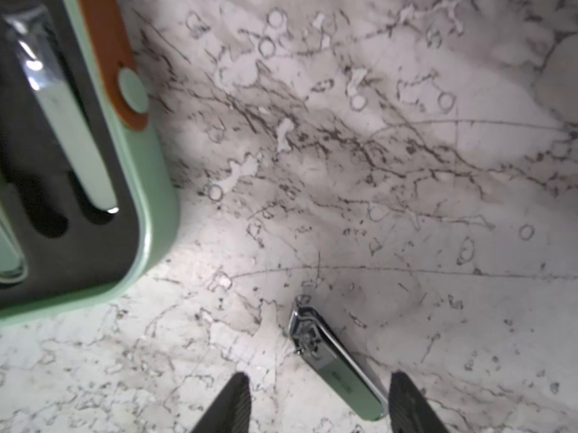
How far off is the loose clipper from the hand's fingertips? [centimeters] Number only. 1.7
